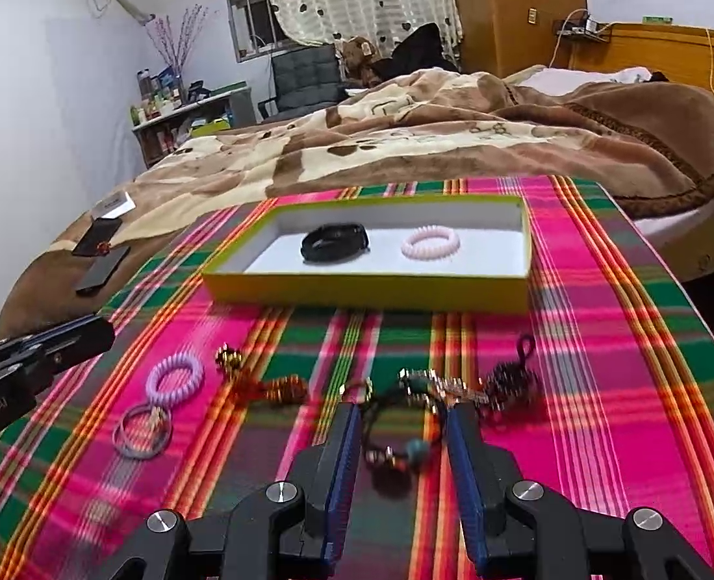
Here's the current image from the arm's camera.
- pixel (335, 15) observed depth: 224 cm
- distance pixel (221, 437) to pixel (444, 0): 284 cm
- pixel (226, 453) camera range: 22 cm
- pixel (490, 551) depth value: 6 cm
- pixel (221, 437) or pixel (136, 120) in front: Pixel (221, 437)
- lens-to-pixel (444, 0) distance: 211 cm
